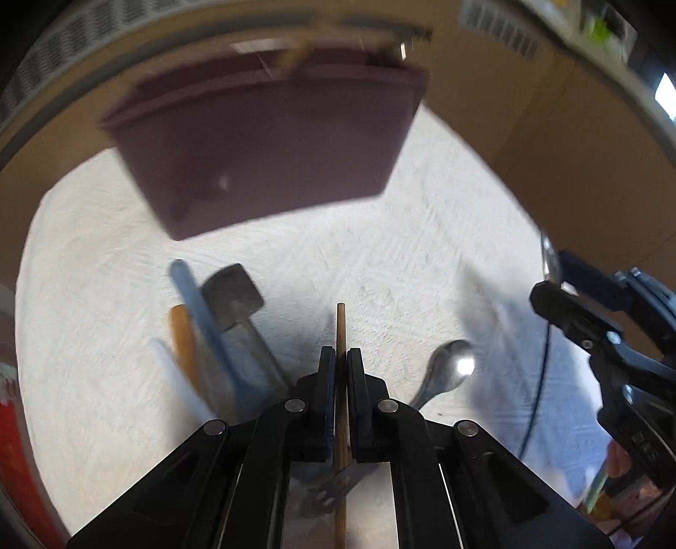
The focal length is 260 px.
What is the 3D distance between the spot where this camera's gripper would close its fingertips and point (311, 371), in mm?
23

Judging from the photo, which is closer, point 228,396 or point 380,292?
point 228,396

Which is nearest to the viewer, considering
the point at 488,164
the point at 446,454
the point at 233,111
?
the point at 446,454

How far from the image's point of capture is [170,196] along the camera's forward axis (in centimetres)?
11.4

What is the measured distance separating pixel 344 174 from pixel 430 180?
11.4 centimetres

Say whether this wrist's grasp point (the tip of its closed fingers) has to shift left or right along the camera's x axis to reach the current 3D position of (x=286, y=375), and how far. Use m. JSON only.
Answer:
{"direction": "left", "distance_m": 0.029}

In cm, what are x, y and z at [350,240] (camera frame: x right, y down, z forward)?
(0.8, -3.1, 18.0)

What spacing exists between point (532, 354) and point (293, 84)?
23.4cm

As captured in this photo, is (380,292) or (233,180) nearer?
(233,180)

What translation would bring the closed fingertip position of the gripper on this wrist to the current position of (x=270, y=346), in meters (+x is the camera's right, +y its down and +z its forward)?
(-0.039, 0.000, 0.013)

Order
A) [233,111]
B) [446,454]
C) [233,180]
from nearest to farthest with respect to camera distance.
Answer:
1. [446,454]
2. [233,111]
3. [233,180]

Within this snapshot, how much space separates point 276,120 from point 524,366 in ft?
0.742

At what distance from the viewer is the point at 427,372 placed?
14.7 centimetres

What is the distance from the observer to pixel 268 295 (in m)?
0.156

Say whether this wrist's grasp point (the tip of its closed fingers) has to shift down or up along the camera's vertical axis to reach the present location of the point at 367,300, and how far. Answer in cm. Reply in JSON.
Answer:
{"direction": "up", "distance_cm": 2.5}

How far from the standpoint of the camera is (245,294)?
0.153 m

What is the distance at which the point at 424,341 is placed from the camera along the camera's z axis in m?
0.156

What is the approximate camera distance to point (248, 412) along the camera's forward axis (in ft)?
0.412

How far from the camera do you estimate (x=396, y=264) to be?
0.177m

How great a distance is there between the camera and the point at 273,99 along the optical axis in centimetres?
9.0

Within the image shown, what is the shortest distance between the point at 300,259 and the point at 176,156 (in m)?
0.101

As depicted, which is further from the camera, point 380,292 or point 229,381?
point 380,292

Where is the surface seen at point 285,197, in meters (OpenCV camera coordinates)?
(-0.033, -0.054, 0.153)

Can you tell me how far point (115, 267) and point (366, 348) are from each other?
0.197m

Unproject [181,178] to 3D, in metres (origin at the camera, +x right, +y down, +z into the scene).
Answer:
(-0.081, -0.055, 0.107)

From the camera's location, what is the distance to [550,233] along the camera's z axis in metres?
0.543

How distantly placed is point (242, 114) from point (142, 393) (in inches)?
6.52
